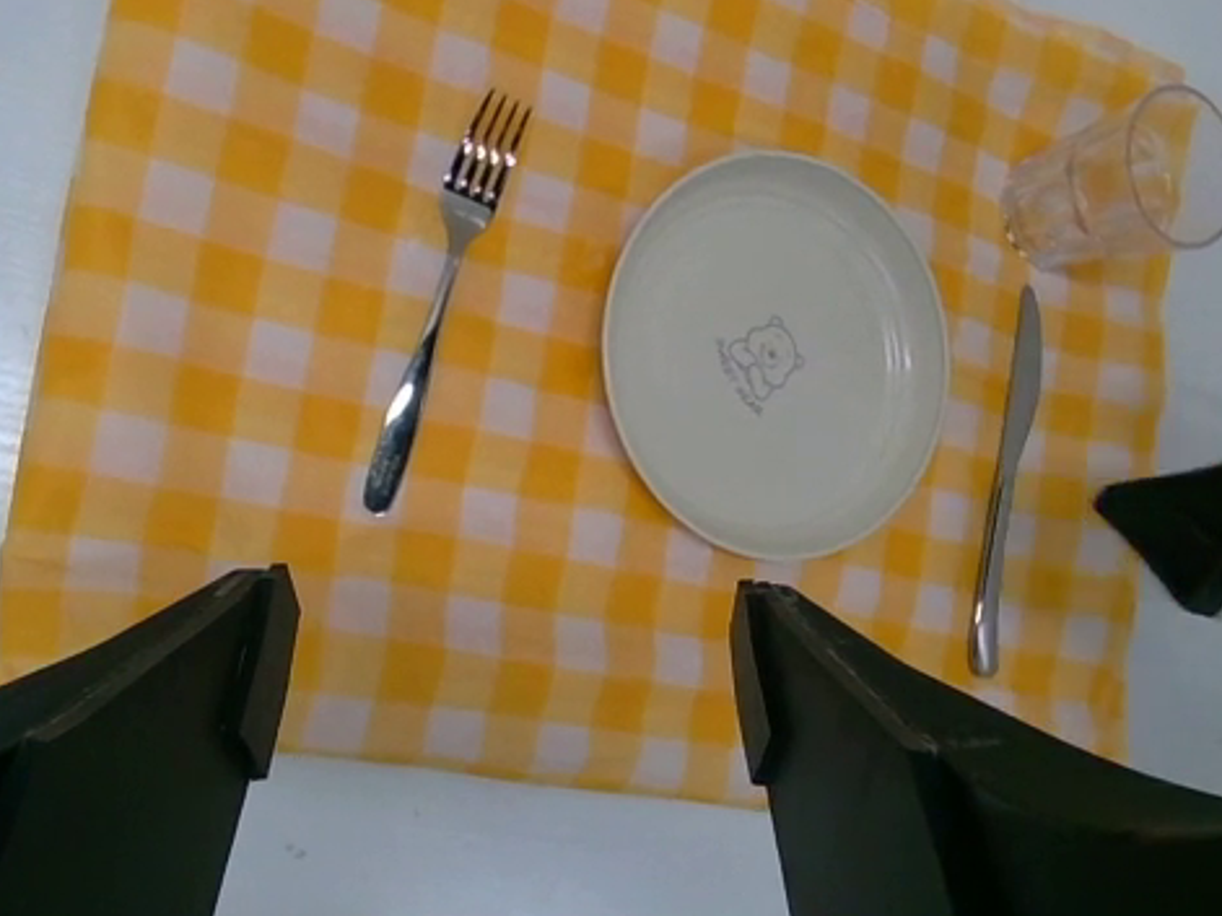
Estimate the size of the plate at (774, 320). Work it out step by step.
Physical span ≈ 19.9 cm
Edges: (775, 154), (775, 559)
Span in the image = 559 - 154 = 405 px
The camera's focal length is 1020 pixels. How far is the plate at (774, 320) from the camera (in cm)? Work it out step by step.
Distance = focal length * physical span / span in the image = 1020 * 19.9 / 405 = 50.1 cm
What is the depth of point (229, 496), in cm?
41.5
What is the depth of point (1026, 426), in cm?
57.4
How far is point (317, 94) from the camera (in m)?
0.428
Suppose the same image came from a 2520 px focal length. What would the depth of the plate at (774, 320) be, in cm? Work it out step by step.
Distance = focal length * physical span / span in the image = 2520 * 19.9 / 405 = 123.8 cm
